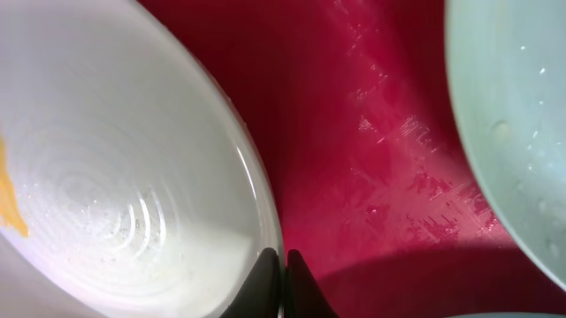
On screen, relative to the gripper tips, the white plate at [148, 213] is higher.
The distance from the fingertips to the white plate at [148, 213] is 6.3 cm.
